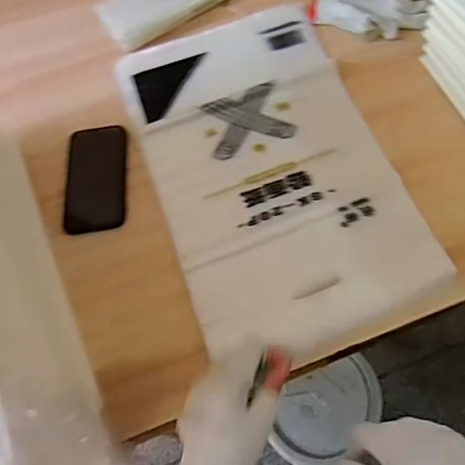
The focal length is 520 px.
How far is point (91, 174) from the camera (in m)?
0.674
